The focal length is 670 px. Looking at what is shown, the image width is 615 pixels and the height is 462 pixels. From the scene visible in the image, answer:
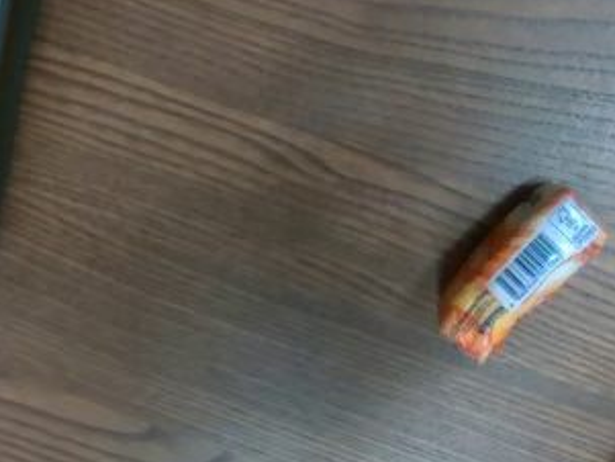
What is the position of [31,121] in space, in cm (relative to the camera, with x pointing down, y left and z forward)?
(-5.0, 12.6, 33.2)

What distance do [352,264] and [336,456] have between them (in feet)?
0.320

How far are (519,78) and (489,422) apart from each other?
0.160 meters

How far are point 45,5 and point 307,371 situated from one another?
8.06 inches

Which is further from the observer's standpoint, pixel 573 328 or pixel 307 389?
pixel 307 389

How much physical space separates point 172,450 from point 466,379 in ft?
0.503

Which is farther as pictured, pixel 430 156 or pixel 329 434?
pixel 329 434

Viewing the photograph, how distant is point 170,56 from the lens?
0.315m

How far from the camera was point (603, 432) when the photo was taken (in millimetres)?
296

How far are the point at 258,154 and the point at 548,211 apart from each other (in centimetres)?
13.5

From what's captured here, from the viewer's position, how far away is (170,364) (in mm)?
334

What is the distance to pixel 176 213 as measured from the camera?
324 mm

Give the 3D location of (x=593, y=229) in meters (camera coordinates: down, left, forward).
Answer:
(-0.001, -0.108, 0.239)

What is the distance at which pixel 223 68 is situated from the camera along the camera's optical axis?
0.311 meters

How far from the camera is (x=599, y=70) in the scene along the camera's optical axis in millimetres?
278

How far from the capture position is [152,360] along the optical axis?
0.336m

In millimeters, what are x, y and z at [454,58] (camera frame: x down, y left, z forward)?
(-75, -65, 290)

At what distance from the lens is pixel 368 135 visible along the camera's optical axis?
301 mm

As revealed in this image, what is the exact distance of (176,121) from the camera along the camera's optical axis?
0.318 meters

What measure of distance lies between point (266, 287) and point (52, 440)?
0.142 meters

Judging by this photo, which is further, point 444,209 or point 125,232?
point 125,232
